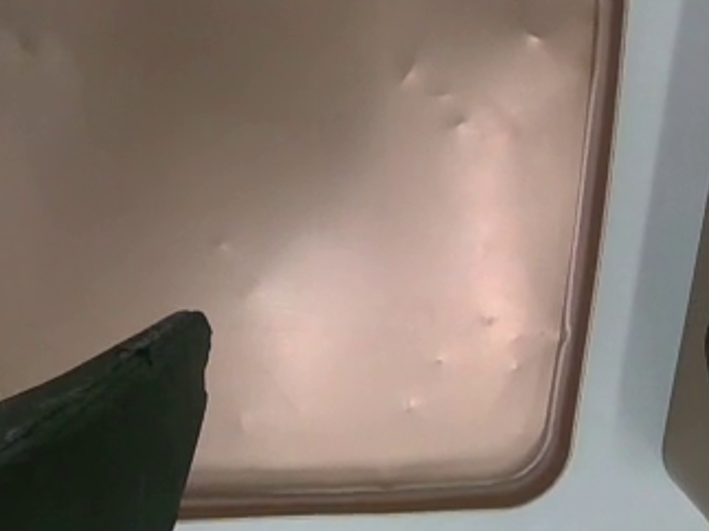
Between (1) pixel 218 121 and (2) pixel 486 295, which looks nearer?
(1) pixel 218 121

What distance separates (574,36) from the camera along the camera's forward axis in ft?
0.815

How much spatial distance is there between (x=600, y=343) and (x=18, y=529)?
21.9 cm

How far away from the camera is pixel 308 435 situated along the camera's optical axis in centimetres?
27.8

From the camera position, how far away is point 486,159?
257 mm

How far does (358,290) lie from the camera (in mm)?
265

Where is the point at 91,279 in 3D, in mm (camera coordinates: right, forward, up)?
(-74, 257, -4)

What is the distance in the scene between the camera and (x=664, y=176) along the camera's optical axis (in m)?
0.265

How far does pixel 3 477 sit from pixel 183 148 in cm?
16.8

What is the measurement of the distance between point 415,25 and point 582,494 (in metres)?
0.170

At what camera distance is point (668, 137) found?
261 millimetres

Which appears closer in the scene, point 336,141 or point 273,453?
point 336,141

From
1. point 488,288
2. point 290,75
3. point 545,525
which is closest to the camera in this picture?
point 290,75

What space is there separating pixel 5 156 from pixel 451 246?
0.420ft

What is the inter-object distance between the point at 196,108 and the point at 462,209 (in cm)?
8.3

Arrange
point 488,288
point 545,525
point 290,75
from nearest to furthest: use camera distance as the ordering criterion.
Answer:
1. point 290,75
2. point 488,288
3. point 545,525

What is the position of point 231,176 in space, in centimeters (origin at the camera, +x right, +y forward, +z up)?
(-3.5, 25.2, 2.6)

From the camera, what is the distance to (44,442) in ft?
0.320

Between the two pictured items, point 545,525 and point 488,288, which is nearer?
point 488,288

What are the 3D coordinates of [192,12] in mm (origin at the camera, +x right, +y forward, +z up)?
(-44, 238, 69)

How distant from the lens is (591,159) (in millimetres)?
259

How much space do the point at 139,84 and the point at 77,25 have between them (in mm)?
22

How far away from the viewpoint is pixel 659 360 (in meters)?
0.283
